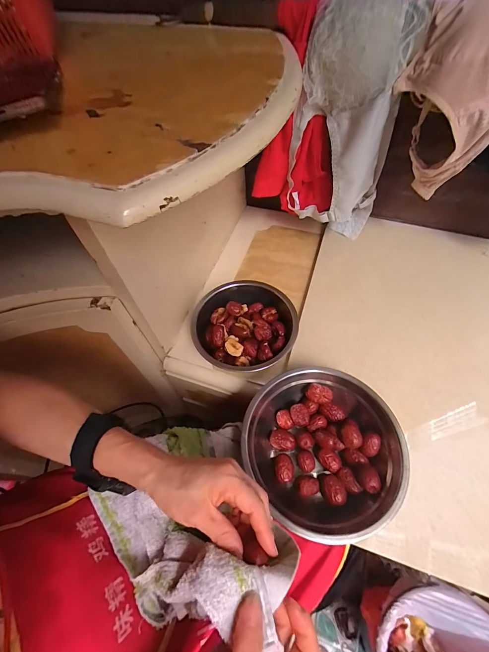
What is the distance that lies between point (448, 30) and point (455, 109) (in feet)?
0.274

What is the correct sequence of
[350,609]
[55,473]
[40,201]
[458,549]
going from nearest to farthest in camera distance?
[40,201]
[458,549]
[55,473]
[350,609]

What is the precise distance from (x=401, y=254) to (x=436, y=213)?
104 millimetres

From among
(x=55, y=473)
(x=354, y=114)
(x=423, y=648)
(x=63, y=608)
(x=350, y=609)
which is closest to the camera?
(x=63, y=608)

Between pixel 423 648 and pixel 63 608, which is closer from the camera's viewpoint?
pixel 63 608

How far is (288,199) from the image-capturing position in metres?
0.562

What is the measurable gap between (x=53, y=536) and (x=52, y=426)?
0.117 meters

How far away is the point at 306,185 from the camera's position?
1.845 feet

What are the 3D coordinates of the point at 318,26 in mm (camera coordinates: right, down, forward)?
(99, -402, 394)

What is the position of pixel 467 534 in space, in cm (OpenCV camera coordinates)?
(26.6, 24.9, 35.0)

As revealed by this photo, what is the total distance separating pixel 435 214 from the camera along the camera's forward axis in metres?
0.604

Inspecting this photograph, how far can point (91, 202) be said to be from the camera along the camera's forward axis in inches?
8.93

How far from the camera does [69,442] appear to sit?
0.976 feet

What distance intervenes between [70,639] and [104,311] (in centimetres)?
32.3

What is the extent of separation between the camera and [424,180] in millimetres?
511

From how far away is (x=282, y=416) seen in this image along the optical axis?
1.336 ft

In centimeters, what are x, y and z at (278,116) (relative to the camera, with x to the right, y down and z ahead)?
(3.5, -21.4, 30.1)

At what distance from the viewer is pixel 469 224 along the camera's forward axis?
23.57 inches

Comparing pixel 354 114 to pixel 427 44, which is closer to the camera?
pixel 427 44

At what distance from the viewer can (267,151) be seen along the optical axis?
52.6 centimetres

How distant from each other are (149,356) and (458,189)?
2.121ft

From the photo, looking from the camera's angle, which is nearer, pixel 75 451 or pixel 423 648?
pixel 75 451

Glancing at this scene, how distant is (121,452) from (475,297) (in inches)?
27.25
